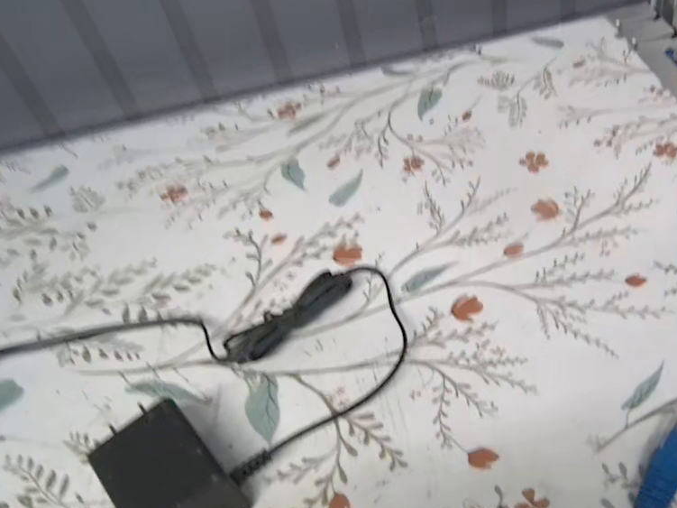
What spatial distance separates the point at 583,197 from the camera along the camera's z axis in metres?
0.31

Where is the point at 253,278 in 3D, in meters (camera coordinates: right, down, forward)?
(-0.040, 0.014, 0.331)

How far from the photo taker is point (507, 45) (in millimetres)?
437

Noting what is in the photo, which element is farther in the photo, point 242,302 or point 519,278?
point 242,302

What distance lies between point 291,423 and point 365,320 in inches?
2.26

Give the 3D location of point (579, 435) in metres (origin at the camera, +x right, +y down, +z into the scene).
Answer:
(0.093, 0.066, 0.218)

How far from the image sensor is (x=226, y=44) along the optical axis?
0.49 m

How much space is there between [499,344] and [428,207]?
9.9 centimetres

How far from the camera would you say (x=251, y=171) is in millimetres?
398

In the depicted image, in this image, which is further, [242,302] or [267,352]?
[242,302]

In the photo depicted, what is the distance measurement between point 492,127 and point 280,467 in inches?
9.04

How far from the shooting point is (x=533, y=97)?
15.15 inches

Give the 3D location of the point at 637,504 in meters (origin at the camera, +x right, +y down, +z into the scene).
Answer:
(0.103, 0.081, 0.187)

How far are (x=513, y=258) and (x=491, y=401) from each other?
0.264ft

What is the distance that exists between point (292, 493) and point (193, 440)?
0.04 metres

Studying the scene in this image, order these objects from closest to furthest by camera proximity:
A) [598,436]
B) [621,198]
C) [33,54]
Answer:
[598,436], [621,198], [33,54]

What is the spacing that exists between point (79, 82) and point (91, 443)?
0.29m

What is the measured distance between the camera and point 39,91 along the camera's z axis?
502mm

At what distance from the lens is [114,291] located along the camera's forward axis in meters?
0.35

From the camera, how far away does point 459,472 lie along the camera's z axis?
0.728 ft

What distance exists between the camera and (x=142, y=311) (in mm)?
334

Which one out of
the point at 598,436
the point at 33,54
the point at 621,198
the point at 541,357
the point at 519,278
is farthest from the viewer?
the point at 33,54

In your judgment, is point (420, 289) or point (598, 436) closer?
point (598, 436)
